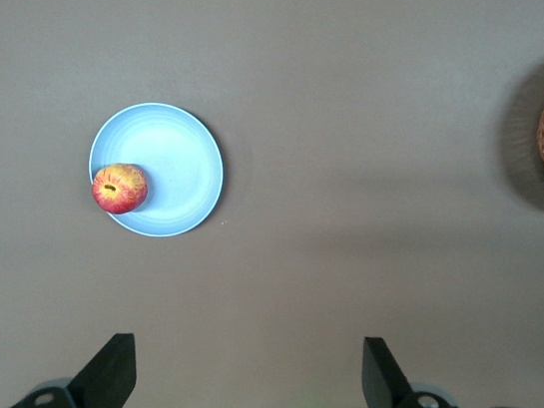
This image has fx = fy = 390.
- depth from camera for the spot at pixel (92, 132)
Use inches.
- about 23.2 inches
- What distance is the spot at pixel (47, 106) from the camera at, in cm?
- about 58.2 centimetres
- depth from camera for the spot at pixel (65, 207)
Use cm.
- about 61.1 centimetres
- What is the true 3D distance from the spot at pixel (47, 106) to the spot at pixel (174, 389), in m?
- about 0.511 metres
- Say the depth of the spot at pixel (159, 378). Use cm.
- about 66.9 centimetres
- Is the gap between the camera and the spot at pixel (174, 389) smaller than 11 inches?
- nope
